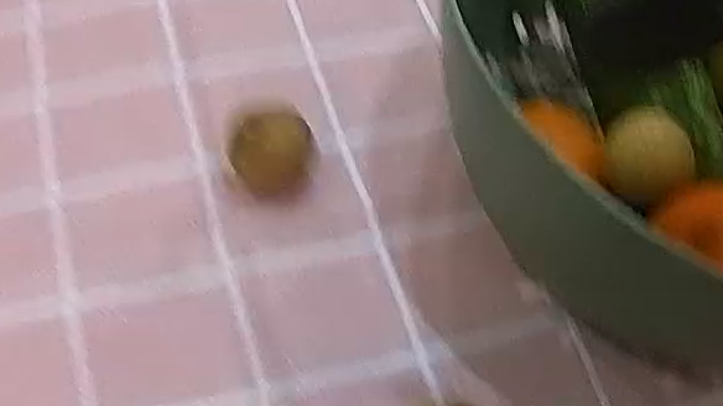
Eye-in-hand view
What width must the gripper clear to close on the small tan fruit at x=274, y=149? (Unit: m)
0.026 meters
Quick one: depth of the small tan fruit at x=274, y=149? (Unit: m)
0.261 meters
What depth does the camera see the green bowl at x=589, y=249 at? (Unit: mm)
210 millimeters
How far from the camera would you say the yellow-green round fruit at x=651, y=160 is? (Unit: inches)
9.4 inches
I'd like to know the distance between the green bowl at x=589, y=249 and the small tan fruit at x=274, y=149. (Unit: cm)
9.9 centimeters
